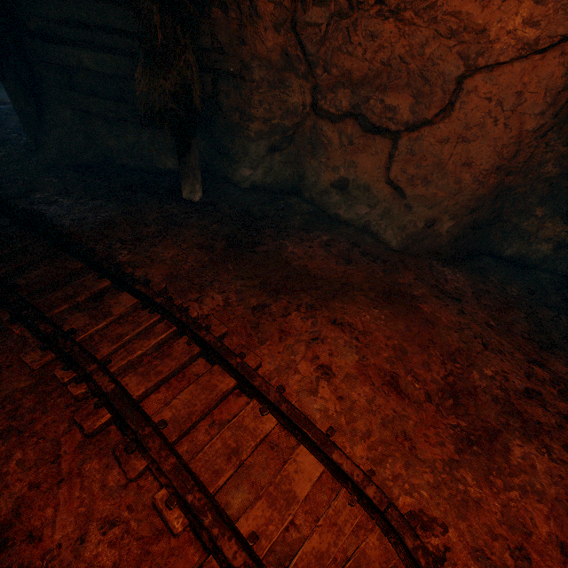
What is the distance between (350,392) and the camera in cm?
214

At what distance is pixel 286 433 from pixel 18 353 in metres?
2.06

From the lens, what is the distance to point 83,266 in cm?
287

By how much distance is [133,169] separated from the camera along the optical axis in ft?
15.9

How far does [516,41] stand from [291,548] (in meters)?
4.43

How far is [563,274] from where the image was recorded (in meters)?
4.04

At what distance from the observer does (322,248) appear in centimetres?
380

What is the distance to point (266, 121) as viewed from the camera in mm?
4059

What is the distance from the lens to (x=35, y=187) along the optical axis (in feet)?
13.1

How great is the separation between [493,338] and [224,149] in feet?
14.3

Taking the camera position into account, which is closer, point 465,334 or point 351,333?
point 351,333

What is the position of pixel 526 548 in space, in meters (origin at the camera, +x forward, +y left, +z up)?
(1.57, -1.34, -1.47)

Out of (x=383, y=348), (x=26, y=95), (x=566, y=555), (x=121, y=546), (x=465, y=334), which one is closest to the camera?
(x=121, y=546)

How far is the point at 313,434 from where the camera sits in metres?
1.84

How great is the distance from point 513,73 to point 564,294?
9.25 feet

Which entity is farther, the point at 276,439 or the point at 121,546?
the point at 276,439

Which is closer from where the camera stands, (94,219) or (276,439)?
(276,439)

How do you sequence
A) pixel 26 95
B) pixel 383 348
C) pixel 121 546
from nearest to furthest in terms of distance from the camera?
pixel 121 546
pixel 383 348
pixel 26 95

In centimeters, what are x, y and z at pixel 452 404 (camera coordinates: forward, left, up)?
(233, -138, -99)

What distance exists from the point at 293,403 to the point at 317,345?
0.53 meters

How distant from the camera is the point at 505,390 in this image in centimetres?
239

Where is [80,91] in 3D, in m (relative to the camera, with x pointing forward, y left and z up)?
(4.22, 3.03, 2.86)

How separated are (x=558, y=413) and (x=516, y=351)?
63cm
